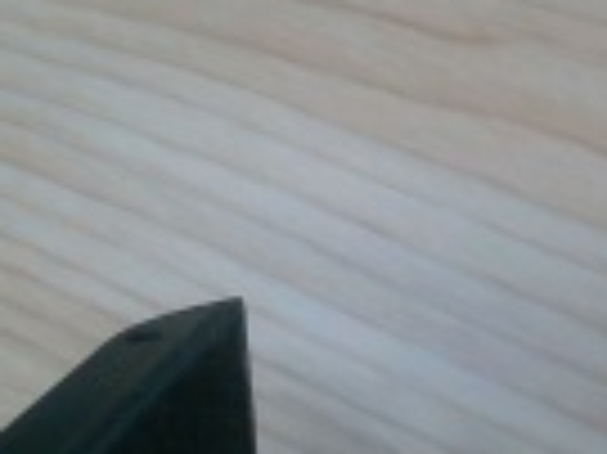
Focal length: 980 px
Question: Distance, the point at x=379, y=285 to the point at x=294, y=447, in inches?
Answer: 1.1 in.

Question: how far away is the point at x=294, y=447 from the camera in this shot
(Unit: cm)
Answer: 13.4 cm.

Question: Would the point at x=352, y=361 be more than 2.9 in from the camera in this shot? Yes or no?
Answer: Yes.

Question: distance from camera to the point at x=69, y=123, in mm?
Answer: 179 mm.

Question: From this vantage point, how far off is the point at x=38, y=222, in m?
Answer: 0.167 m.

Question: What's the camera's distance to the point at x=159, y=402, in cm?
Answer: 8.0 cm.

